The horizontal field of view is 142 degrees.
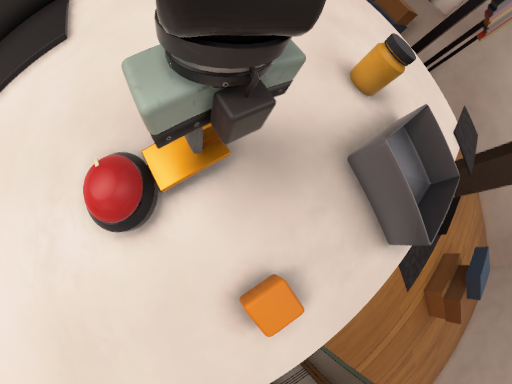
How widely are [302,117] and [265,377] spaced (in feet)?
1.253

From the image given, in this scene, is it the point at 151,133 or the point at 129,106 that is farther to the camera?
the point at 129,106

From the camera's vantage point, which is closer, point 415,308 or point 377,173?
point 377,173

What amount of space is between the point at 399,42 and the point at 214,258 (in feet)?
1.407

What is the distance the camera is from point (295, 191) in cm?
26.2

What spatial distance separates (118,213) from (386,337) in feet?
6.423

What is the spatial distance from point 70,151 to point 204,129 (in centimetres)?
19.3

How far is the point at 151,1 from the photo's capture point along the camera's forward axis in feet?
0.860

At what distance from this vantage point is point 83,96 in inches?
8.11

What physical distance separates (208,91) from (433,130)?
0.435 meters

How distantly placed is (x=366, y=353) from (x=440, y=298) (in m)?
0.870

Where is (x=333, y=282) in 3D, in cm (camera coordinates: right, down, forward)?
(10.8, 12.6, 25.4)

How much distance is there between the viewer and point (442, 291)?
45.05 inches

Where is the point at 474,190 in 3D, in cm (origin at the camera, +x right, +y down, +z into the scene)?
(256.9, -1.8, 144.1)

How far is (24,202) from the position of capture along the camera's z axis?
0.519 ft

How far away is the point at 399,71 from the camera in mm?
252

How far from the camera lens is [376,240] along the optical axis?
285 mm

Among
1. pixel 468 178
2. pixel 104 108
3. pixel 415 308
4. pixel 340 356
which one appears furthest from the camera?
pixel 468 178

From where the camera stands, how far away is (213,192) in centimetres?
23.5

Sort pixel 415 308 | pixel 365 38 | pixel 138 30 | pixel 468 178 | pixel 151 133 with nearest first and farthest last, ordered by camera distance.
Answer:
1. pixel 151 133
2. pixel 138 30
3. pixel 365 38
4. pixel 415 308
5. pixel 468 178

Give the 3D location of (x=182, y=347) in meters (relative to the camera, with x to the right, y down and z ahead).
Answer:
(-0.090, 0.190, 0.191)

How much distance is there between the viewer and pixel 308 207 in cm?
26.3
